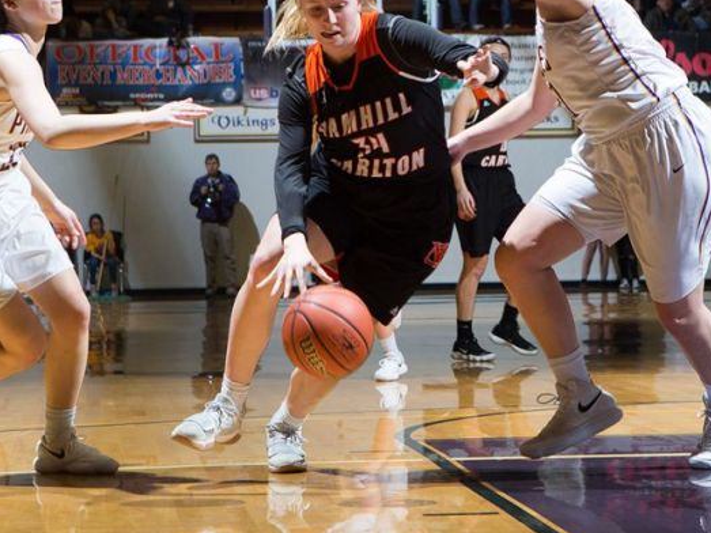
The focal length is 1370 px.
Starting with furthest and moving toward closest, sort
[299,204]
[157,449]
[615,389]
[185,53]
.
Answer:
[185,53], [615,389], [157,449], [299,204]

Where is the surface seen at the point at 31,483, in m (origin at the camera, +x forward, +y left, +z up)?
(4.34, 1.03, -0.69)

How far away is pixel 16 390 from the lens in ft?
22.6

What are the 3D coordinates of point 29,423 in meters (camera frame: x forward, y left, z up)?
(5.71, 1.36, -0.66)

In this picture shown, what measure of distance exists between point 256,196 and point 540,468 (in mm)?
13593

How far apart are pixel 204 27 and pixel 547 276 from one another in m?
15.1

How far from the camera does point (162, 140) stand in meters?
17.6

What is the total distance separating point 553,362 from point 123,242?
13.6 metres

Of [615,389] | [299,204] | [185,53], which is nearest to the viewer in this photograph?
[299,204]

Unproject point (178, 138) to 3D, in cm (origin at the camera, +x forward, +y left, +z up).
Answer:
(1769, 229, 166)

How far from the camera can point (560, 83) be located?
4212 mm

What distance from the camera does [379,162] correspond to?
13.9 ft

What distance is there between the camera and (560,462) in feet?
14.8

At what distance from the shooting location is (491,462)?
454 cm

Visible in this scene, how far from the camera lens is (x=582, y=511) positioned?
3.72m

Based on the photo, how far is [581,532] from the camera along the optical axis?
347 cm

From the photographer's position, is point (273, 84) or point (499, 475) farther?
point (273, 84)

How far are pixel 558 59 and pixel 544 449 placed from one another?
1244mm

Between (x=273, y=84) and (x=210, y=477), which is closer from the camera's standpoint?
(x=210, y=477)

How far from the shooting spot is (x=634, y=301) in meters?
14.0

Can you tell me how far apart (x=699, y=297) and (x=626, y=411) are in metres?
1.55

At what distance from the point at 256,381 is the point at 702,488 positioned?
3492 mm

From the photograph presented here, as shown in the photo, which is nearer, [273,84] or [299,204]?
[299,204]
